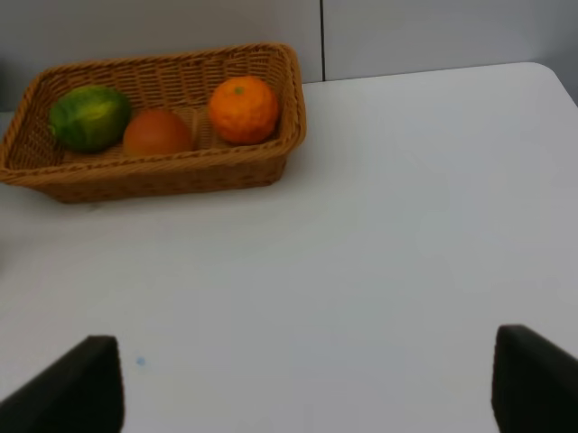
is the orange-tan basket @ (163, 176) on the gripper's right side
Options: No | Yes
No
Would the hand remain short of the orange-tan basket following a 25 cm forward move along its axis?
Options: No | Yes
Yes
